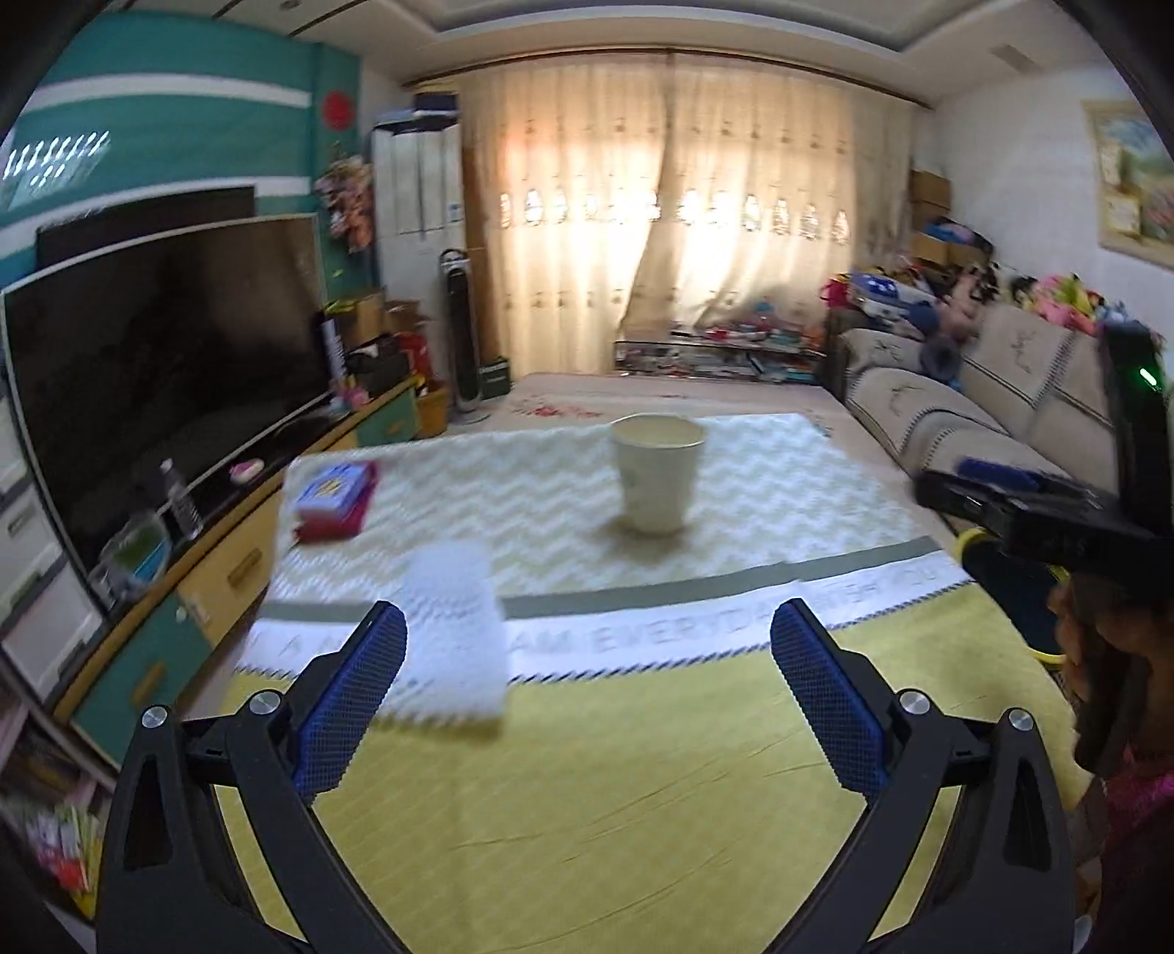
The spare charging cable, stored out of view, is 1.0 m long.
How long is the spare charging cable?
1.0 m

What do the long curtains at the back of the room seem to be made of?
Fabric

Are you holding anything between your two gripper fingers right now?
No, nothing is gripped between my fingers.

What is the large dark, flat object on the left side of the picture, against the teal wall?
A television

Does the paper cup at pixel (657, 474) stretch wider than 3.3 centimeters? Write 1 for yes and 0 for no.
1

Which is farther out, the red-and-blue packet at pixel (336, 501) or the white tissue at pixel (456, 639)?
Looks like the red-and-blue packet.

